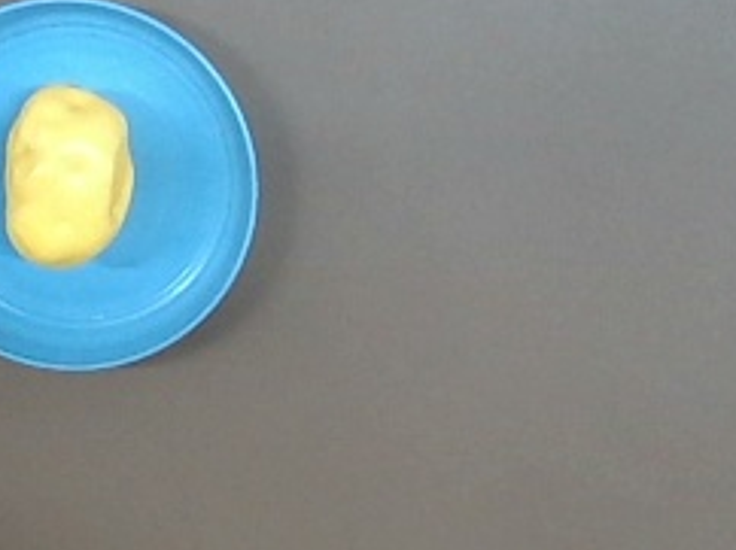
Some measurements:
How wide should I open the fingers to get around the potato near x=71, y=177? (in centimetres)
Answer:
About 6.6 centimetres.
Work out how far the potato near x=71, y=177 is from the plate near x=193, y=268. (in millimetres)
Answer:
About 90 millimetres.
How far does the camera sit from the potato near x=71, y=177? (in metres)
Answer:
About 0.589 metres.
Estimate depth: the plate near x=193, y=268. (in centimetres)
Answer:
About 63.8 centimetres.
